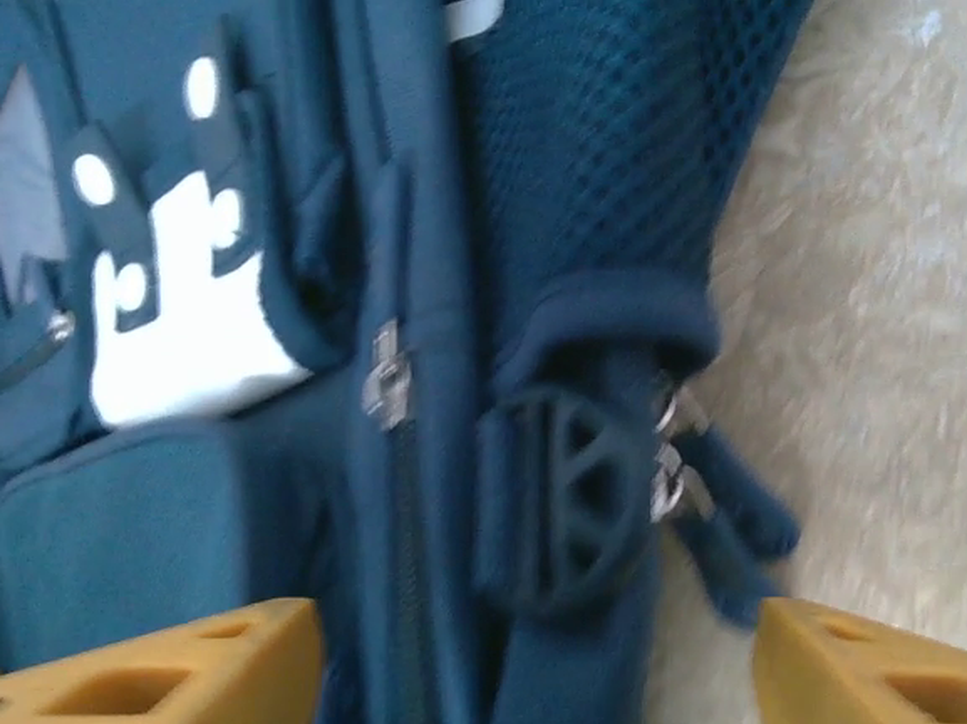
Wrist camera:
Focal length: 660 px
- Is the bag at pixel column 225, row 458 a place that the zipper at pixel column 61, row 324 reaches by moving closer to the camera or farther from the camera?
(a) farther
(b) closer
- (b) closer
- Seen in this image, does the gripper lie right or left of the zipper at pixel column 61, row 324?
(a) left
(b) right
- (b) right
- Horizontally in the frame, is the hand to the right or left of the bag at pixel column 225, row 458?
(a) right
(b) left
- (a) right
